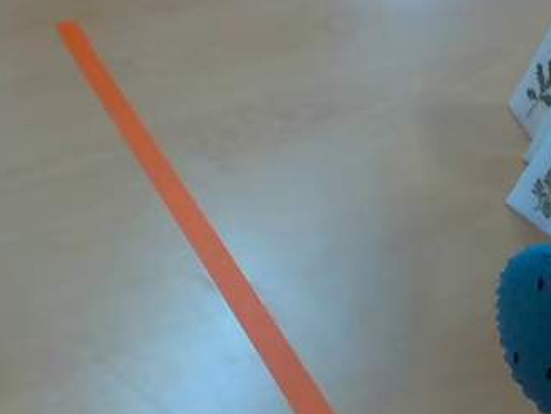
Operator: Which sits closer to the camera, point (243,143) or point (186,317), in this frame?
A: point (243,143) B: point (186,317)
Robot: B
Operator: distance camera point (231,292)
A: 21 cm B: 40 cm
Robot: B
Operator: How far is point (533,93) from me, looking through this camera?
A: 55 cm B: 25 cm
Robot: A
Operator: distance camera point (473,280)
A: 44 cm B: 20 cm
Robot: A
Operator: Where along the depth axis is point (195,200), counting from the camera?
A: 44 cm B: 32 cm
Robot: A
